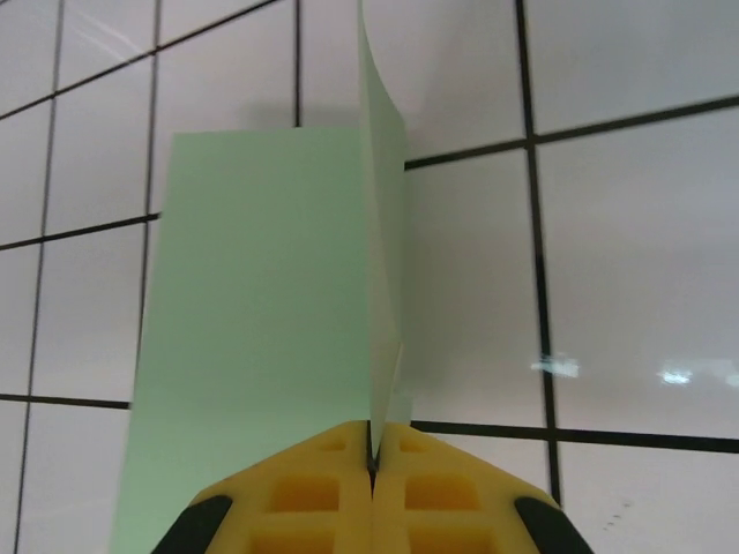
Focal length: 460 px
Please tell me the depth of the spot at (487, 100) as seen from the camera.
Answer: 17 centimeters
What's the depth to the spot at (349, 375)?
Answer: 16 centimeters
What's the z-distance of the spot at (152, 87) from the camera?
Answer: 26 centimeters
Need depth of the spot at (558, 270) from the camera.
Answer: 15 centimeters
Verify: the spot at (331, 271) has smaller depth from the camera than the spot at (483, 493). True or false?
Answer: false
Estimate the distance from the camera to the spot at (688, 328).
Answer: 13 centimeters
